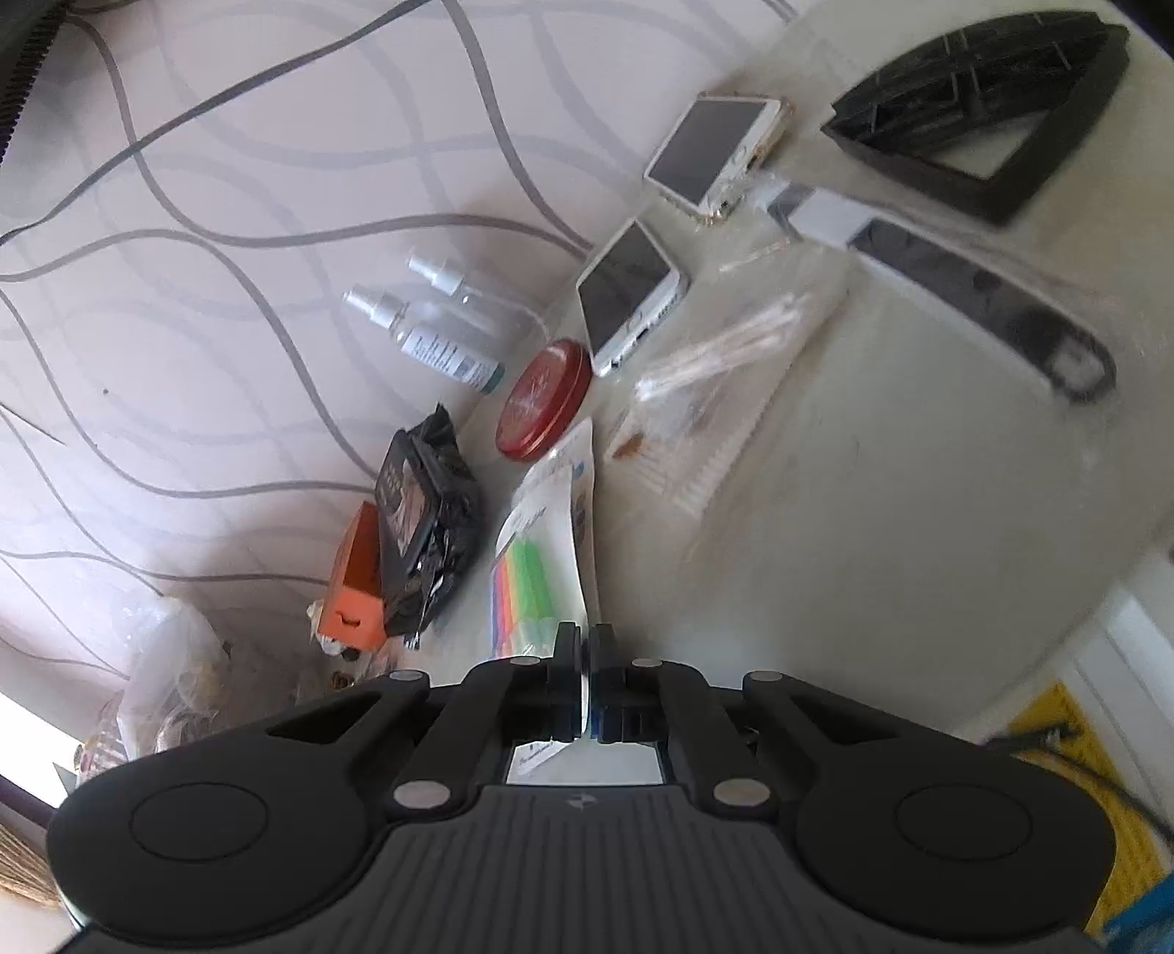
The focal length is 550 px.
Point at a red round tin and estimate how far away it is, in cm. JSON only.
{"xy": [544, 400], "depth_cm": 27.1}
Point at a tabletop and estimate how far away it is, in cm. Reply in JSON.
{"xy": [918, 476], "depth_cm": 10.3}
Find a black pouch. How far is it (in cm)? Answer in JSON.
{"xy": [425, 514], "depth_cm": 30.8}
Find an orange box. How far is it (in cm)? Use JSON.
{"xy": [356, 588], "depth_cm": 36.2}
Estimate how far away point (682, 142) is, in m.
0.288
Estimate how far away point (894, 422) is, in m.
0.113
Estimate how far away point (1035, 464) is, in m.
0.079
